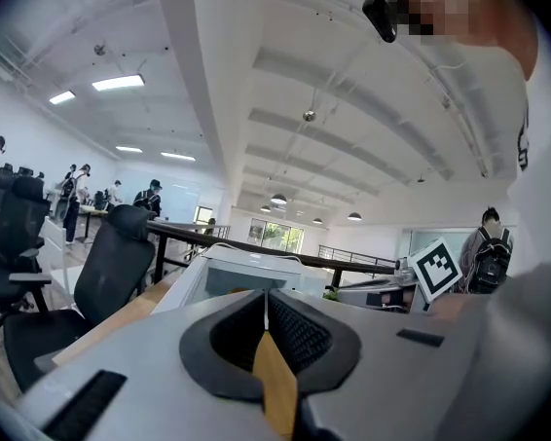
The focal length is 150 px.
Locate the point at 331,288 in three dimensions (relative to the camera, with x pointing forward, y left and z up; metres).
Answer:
(1.122, -0.464, -0.560)

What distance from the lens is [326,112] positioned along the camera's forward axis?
2.62 m

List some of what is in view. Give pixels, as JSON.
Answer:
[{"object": "microwave", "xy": [245, 274]}]

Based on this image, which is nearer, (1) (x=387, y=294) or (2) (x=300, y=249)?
(1) (x=387, y=294)

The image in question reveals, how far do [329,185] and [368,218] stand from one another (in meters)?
2.26

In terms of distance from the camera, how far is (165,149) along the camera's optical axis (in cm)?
433.8

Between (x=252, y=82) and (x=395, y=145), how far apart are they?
11.975 ft

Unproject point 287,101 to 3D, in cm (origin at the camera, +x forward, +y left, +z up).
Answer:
(255.9, -28.8, 247.1)

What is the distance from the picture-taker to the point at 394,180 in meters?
4.52

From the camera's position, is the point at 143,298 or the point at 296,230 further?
the point at 296,230

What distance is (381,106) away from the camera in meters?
1.99

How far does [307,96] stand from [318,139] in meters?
1.22

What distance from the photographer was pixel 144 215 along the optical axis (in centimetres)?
55.7

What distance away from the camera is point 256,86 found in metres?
2.23

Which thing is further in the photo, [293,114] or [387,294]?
[293,114]

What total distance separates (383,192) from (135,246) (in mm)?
7172

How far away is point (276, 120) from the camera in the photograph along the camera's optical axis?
3.12 metres

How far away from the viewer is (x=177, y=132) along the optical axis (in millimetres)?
3697
